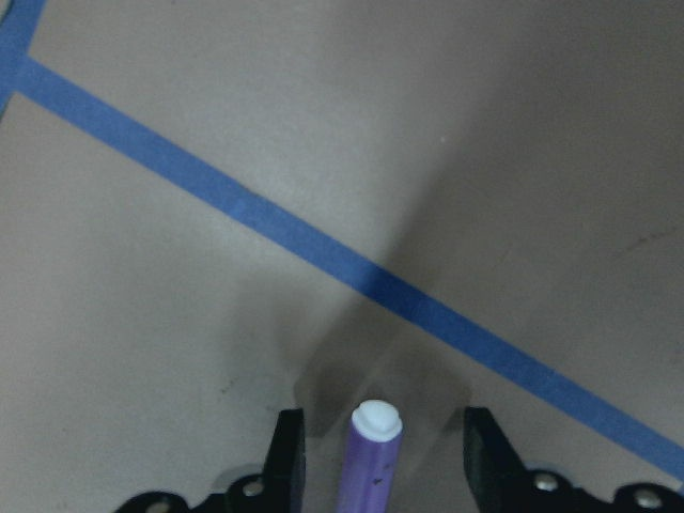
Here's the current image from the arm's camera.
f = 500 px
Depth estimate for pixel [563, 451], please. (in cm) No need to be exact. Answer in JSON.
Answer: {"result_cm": 16}
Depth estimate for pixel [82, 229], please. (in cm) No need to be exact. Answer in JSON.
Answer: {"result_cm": 14}
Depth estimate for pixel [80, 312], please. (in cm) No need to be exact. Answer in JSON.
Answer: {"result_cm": 15}
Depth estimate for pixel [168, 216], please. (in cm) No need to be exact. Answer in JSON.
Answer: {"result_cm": 14}
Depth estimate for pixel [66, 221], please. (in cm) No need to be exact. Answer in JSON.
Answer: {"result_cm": 14}
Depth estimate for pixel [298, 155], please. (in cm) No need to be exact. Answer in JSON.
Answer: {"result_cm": 13}
